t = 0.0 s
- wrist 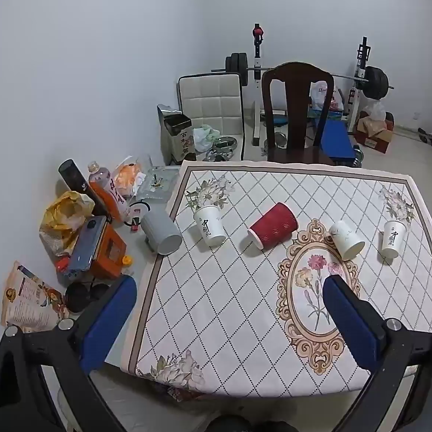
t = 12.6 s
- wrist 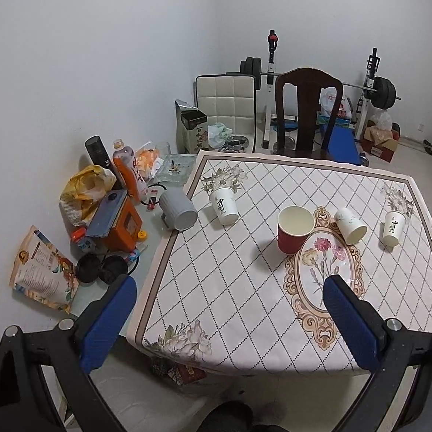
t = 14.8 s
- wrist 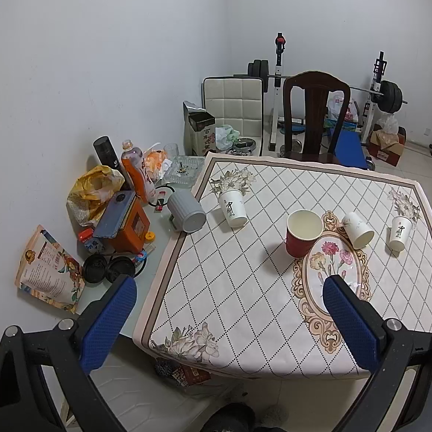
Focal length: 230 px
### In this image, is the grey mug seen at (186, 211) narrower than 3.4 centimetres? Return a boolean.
false

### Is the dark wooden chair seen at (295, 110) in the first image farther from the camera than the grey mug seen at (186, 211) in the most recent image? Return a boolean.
true

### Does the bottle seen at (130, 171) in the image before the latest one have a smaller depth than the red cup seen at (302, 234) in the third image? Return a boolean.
false

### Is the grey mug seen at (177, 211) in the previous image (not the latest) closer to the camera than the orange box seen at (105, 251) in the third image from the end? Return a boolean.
false

